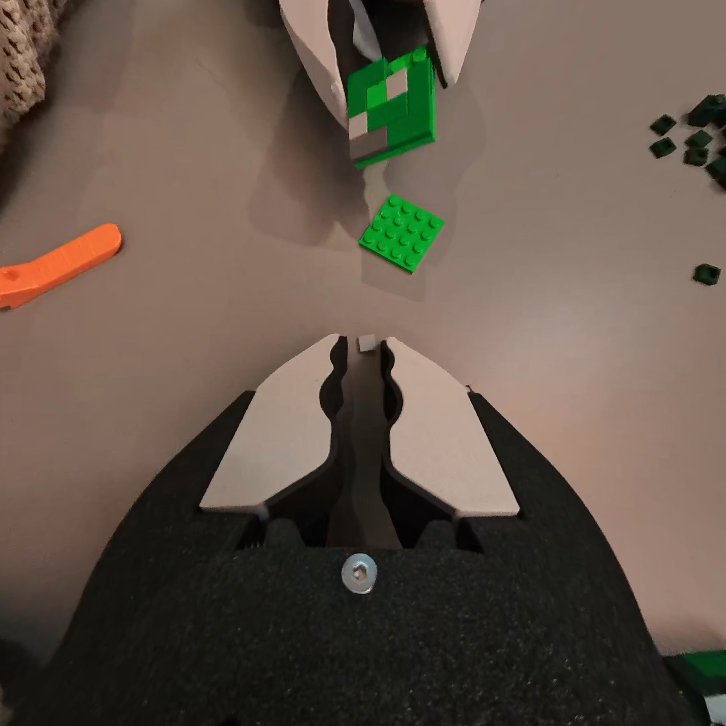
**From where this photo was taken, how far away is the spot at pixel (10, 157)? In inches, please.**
7.0 inches from the camera.

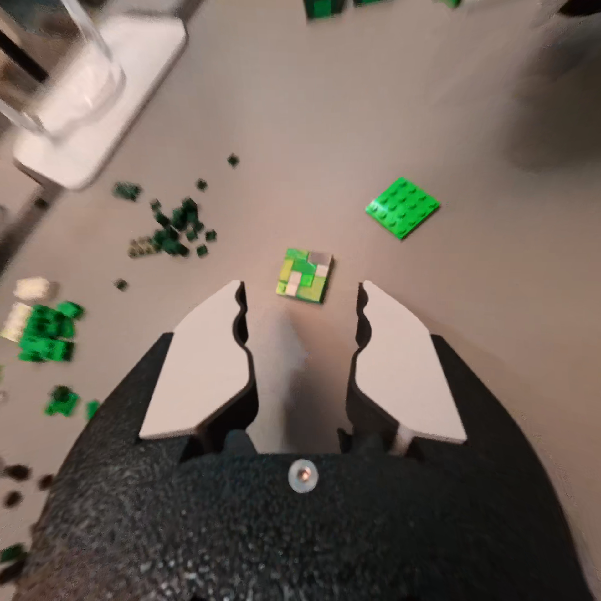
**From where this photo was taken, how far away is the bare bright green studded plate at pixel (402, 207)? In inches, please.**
6.4 inches from the camera.

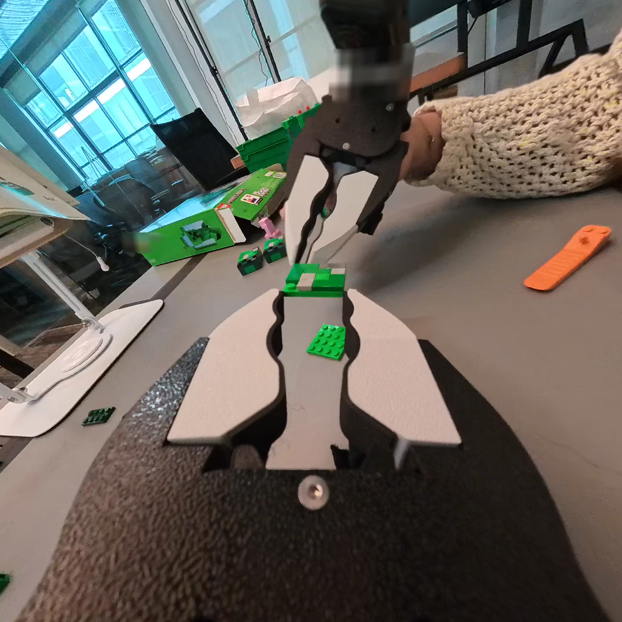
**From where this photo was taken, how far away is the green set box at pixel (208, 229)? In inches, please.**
19.7 inches from the camera.

